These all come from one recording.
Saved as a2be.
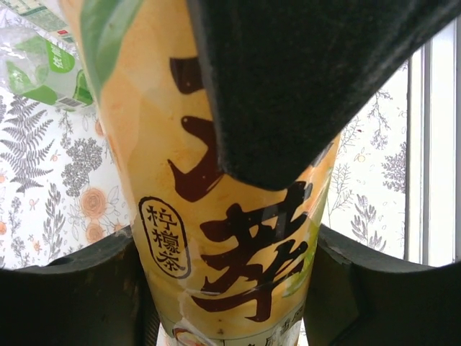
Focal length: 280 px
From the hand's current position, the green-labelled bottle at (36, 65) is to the left.
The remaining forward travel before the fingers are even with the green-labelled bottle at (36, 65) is 186 mm.
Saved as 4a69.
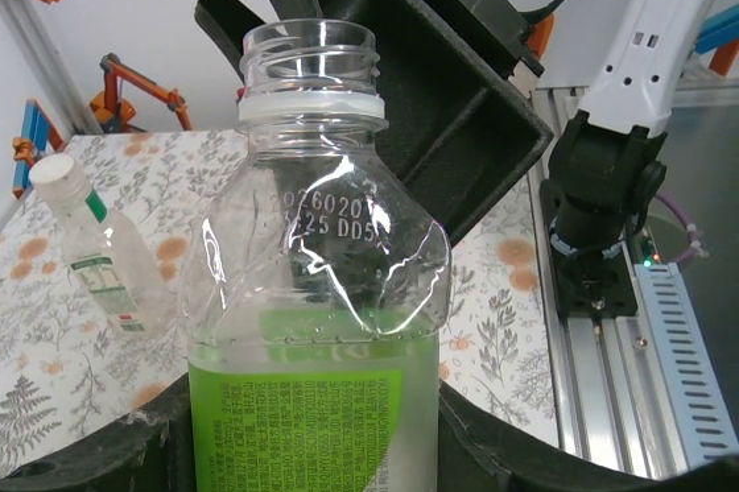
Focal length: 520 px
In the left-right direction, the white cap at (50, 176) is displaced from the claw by 215 mm left.
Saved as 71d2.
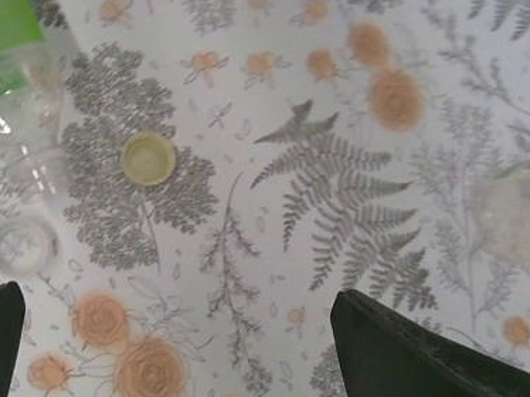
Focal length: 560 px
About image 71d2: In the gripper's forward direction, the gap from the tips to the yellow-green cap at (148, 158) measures 158 mm.
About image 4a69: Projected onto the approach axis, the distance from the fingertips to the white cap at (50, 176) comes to 264 mm.
